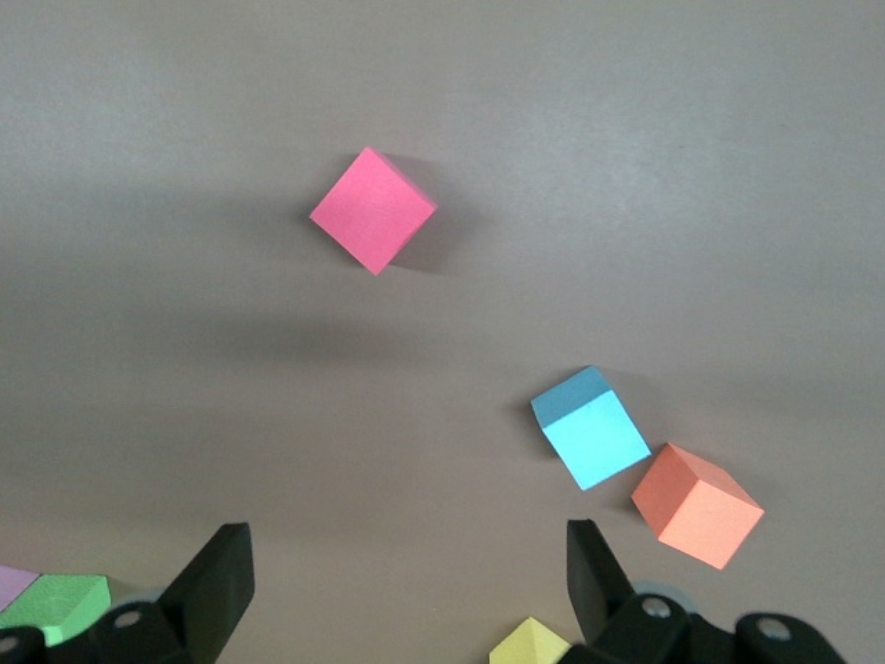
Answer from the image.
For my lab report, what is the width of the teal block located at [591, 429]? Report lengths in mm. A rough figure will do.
58
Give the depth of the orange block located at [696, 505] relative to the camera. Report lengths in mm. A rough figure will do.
398
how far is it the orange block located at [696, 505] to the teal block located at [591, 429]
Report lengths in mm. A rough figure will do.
102
